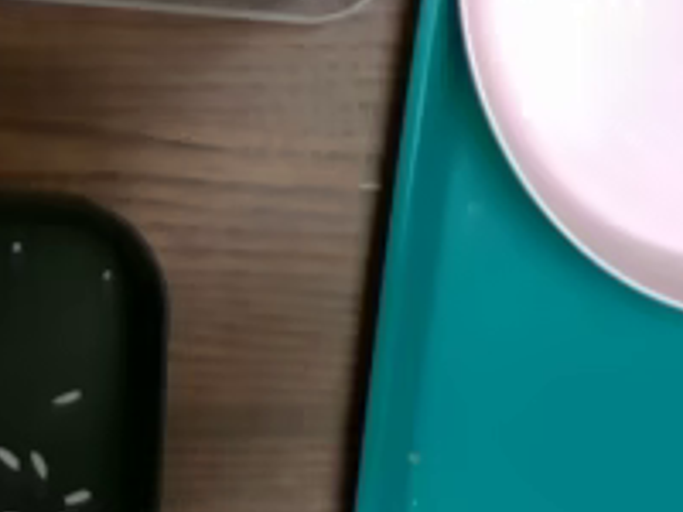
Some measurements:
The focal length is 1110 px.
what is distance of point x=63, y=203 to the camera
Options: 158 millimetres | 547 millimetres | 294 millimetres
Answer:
294 millimetres
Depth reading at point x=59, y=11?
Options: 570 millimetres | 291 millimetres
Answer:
291 millimetres
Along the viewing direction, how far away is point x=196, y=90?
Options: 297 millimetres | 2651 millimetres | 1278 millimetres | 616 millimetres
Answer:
297 millimetres
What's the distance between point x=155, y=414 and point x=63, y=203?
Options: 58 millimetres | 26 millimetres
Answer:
58 millimetres
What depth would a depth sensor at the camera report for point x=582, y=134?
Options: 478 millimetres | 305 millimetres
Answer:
305 millimetres
